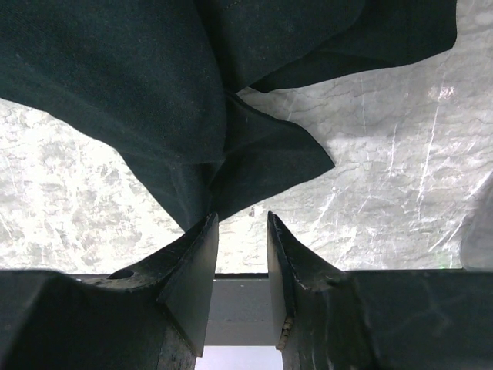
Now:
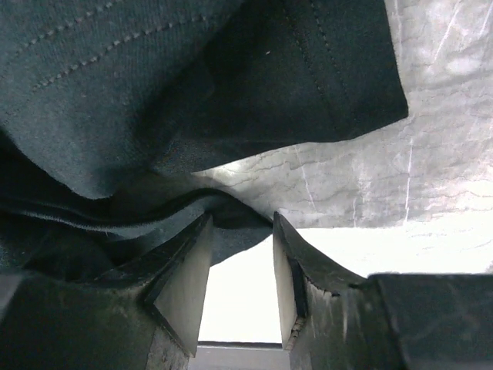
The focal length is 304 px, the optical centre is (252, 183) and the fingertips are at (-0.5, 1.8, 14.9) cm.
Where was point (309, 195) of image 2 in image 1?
[363, 120]
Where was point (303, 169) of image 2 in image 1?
[363, 96]
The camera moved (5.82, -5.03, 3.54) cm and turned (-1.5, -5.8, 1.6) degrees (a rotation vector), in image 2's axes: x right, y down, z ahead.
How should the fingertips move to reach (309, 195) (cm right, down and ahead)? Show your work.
In image 1: (363, 120)
Lens distortion: small
Without the rotation = (363, 120) rotated by (1.5, 5.8, -1.6) degrees = (398, 105)
Shift in y = 105 - 195 = -90 px
Pixels from centre = 105 - 183 = -78 px
Depth = (focal length * move down - pixels from centre * move ahead) / shift = (304 * (-5.03) - (-78) * 3.54) / (-90) = (-1529.12 - (-276.12)) / (-90) = -1253 / (-90) = 13.9 cm
Right of the camera = (x - centre x) * depth / focal length = (309 - 252) * 13.9 / 304 = 2.6 cm
Down from the camera = (y - centre y) * depth / focal length = (195 - 183) * 13.9 / 304 = 0.5 cm
From the fingertips = (right, down, depth) - fingertips = (2.6, 0.5, 13.9) - (-0.5, 1.8, 14.9) = (3.1, -1.3, -1.0) cm
If I closed now, would that point be between the fingertips? maybe
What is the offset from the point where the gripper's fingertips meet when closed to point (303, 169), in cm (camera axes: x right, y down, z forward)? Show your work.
In image 1: (363, 96)
Lens distortion: small
Without the rotation = (363, 96) rotated by (1.5, 5.8, -1.6) degrees = (398, 80)
Shift in x = 398 - 303 = 95 px
Pixels from centre = 398 - 252 = 146 px
Depth = (focal length * move right - pixels from centre * move ahead) / shift = (304 * 5.82 - 146 * 3.54) / 95 = (1769.28 - 516.84) / 95 = 1252.44 / 95 = 13.2 cm
Right of the camera = (x - centre x) * depth / focal length = (303 - 252) * 13.2 / 304 = 2.2 cm
Down from the camera = (y - centre y) * depth / focal length = (169 - 183) * 13.2 / 304 = -0.6 cm
From the fingertips = (right, down, depth) - fingertips = (2.2, -0.6, 13.2) - (-0.5, 1.8, 14.9) = (2.7, -2.4, -1.7) cm
If I closed now, would that point be between the fingertips? no
